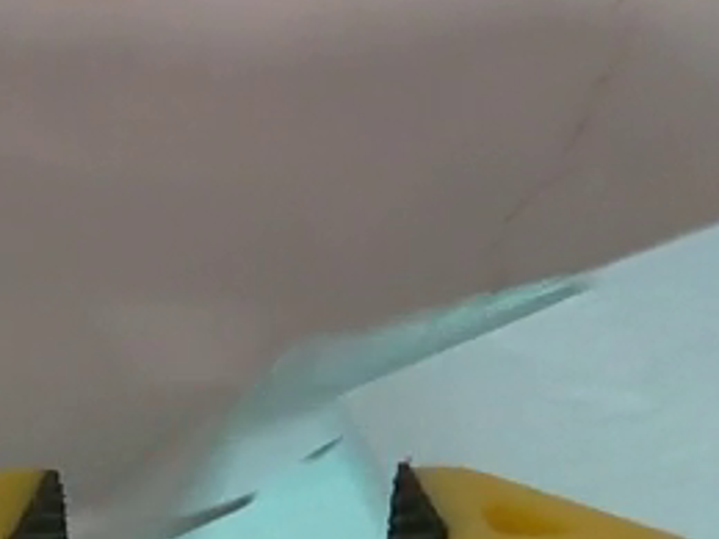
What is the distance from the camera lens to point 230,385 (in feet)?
0.777

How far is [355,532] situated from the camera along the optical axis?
0.785ft

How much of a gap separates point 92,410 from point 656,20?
235mm

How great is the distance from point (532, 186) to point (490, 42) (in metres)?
0.043

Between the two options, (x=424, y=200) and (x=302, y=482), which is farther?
(x=424, y=200)

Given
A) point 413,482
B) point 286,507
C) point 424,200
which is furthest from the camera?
point 424,200

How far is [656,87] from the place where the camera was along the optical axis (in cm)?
35.1

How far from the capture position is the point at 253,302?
245 millimetres

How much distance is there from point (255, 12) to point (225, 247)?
0.206ft

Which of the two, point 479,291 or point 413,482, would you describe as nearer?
point 413,482

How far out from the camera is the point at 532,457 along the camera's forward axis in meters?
0.139

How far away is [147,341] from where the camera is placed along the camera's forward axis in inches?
8.97

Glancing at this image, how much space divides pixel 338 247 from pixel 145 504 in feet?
0.254

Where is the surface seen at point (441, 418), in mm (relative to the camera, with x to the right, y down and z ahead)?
(9, 17, 135)

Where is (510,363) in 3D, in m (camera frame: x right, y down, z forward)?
(0.018, 0.011, 0.143)

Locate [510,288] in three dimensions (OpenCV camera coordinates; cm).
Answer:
(3.8, 0.4, 29.2)

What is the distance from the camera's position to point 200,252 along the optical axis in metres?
0.240

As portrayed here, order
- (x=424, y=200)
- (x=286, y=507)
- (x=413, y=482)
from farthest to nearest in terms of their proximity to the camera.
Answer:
(x=424, y=200), (x=286, y=507), (x=413, y=482)

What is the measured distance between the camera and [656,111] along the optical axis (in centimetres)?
34.8

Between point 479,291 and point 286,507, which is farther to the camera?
point 479,291

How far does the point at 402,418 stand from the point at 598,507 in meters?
0.026

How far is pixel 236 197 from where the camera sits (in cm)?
24.9

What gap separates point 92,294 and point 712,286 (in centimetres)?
12.0
